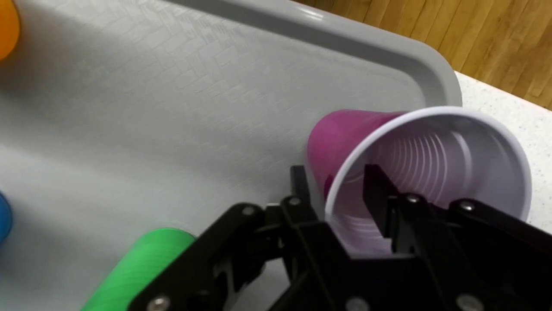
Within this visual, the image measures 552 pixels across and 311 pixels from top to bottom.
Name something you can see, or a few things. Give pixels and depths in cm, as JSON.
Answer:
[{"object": "purple cup", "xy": [334, 134], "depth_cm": 18.9}]

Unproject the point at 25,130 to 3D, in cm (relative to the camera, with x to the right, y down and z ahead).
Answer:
(-17.6, -1.5, 21.9)

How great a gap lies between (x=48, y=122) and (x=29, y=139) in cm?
1.8

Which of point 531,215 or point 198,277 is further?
point 531,215

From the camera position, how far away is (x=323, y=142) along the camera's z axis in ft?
0.657

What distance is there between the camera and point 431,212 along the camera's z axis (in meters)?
0.114

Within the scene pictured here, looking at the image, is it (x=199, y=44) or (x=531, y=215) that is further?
(x=531, y=215)

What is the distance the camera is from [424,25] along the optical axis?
1.092m

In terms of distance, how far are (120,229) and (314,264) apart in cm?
21.2

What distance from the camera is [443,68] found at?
22.3cm

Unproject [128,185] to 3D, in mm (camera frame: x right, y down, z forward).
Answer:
(-113, 25, 237)

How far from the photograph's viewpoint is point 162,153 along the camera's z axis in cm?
23.4

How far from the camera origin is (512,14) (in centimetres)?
111.6

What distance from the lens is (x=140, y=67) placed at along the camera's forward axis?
21.5 cm

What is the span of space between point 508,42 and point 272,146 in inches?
51.02

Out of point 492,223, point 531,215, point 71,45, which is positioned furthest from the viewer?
point 531,215

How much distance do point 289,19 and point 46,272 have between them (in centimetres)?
26.7

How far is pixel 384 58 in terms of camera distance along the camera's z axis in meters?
0.226
